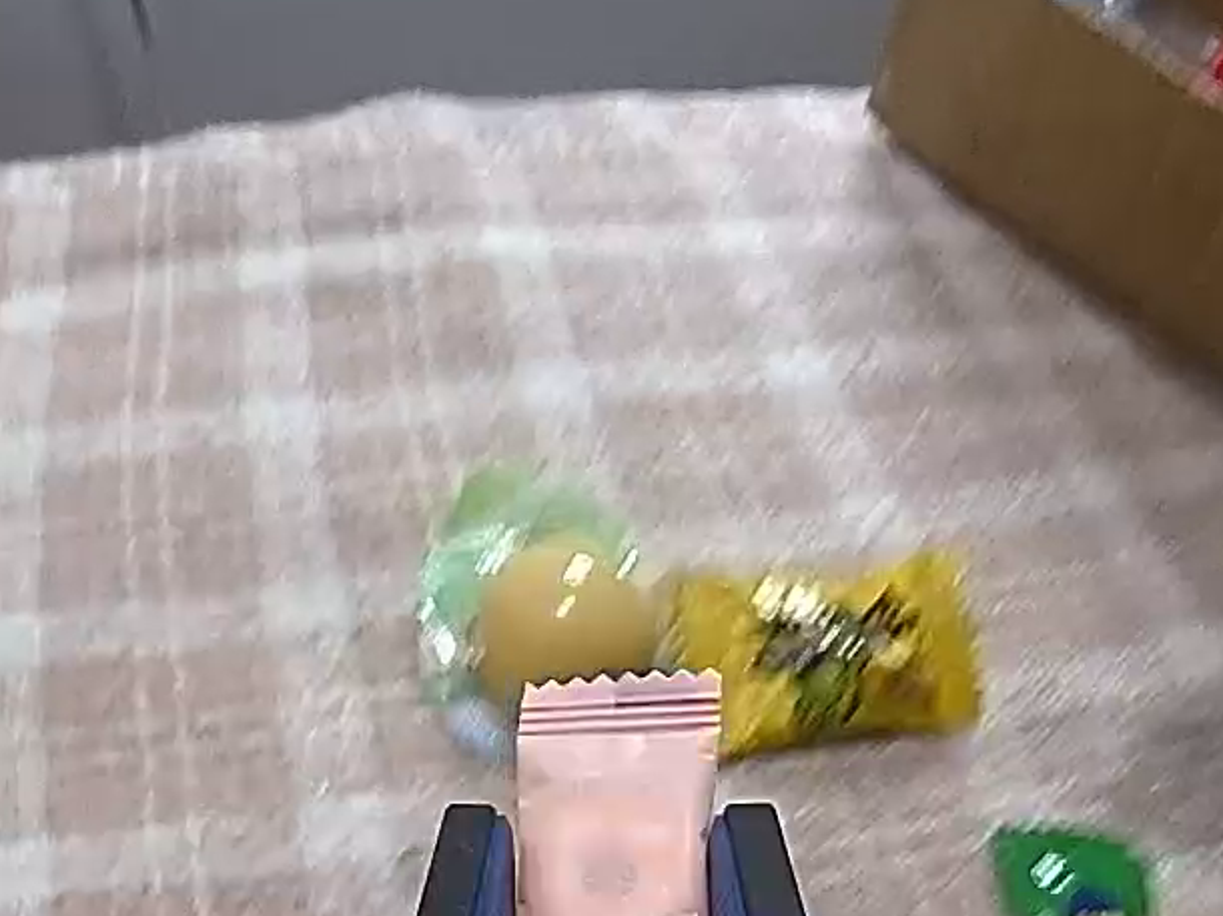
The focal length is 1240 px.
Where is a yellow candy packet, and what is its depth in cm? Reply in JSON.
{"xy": [861, 652], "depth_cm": 17.5}
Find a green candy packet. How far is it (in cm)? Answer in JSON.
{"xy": [1073, 896], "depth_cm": 15.8}
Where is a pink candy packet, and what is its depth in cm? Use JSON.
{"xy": [616, 752], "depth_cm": 12.1}
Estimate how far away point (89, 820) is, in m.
0.15
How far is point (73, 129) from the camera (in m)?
0.62
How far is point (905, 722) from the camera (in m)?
0.18
